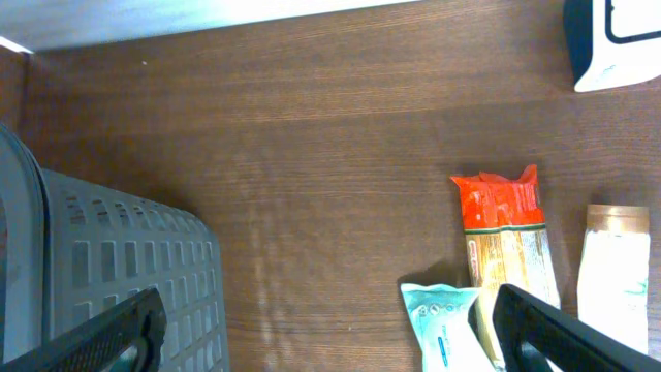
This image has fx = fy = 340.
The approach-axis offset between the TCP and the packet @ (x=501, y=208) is 23.4 centimeters.
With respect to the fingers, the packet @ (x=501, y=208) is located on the right.
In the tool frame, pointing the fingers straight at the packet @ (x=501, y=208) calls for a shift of 17.7 centimeters to the right and 10.2 centimeters down.
